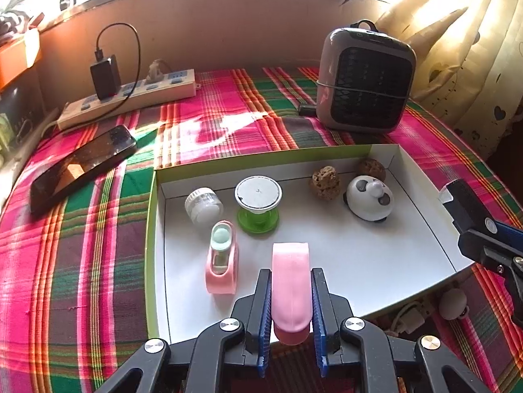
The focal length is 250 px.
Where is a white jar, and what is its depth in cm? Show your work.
Position in the image: (204, 204)
Edges: (189, 217), (218, 197)
Size in the image = sqrt((218 - 189)^2 + (217 - 197)^2) = 35 px
Real size: about 2.6 cm
Depth = focal length * real size / size in the image = 250 * 2.6 / 35 = 18.6 cm
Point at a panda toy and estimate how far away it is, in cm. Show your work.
Position in the image: (368, 197)
Edges: (346, 188), (392, 209)
Size in the image = sqrt((392 - 346)^2 + (209 - 188)^2) = 51 px
Real size: about 4.5 cm
Depth = focal length * real size / size in the image = 250 * 4.5 / 51 = 22.1 cm
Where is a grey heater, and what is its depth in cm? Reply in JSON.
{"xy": [364, 80], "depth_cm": 24.5}
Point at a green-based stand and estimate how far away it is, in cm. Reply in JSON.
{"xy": [258, 200], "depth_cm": 17.2}
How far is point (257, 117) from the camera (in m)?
0.306
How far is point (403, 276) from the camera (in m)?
0.181
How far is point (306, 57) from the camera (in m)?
0.476
